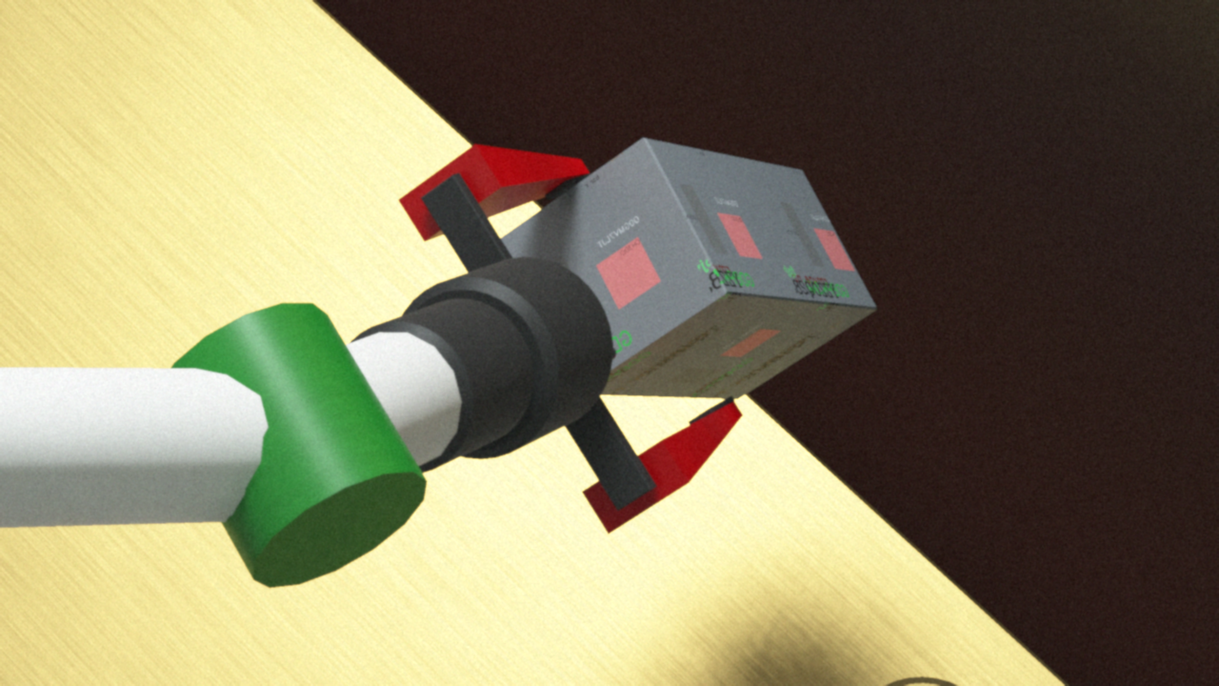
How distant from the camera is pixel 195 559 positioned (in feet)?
4.461

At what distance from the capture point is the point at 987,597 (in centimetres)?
204.0

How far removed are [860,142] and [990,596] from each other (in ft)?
1.769

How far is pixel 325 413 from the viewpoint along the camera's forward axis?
30.86 inches

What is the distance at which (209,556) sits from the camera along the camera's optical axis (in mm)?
1360

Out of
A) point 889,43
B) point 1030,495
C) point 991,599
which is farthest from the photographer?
point 991,599

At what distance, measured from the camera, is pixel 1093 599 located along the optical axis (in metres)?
1.858

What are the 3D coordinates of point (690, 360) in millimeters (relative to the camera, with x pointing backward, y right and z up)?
(-1095, 31, -7)

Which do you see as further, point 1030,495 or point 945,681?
point 1030,495

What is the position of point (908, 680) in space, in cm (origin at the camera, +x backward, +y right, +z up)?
(-119.4, 12.5, -14.1)

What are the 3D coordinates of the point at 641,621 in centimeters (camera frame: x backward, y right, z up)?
(-133.5, 1.5, -13.0)

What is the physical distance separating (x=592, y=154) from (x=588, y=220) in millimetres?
950

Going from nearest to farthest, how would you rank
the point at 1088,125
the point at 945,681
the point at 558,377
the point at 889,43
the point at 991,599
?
the point at 558,377 → the point at 945,681 → the point at 1088,125 → the point at 889,43 → the point at 991,599

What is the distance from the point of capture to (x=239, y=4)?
147.5 centimetres

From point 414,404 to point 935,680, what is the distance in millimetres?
425

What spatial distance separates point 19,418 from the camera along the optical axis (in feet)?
2.438

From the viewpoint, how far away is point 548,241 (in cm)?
106.9

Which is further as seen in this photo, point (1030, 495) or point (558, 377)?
point (1030, 495)

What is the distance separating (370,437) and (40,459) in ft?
0.303

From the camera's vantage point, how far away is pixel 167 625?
1348mm

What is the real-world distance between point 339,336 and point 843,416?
120.4 cm

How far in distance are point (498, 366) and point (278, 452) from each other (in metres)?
0.123

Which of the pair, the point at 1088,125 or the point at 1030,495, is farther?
the point at 1030,495
